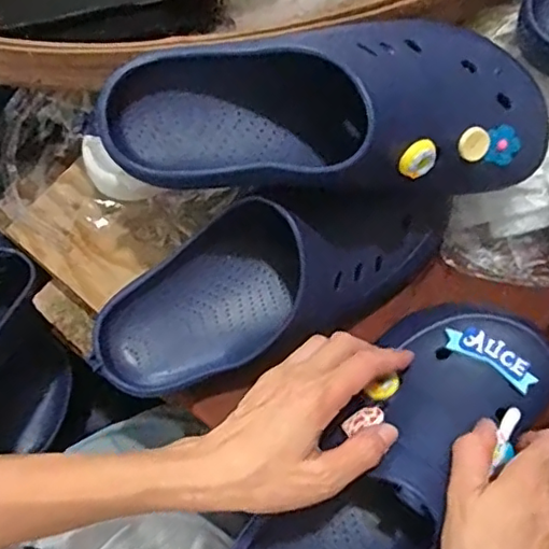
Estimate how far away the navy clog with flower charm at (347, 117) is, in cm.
41.2
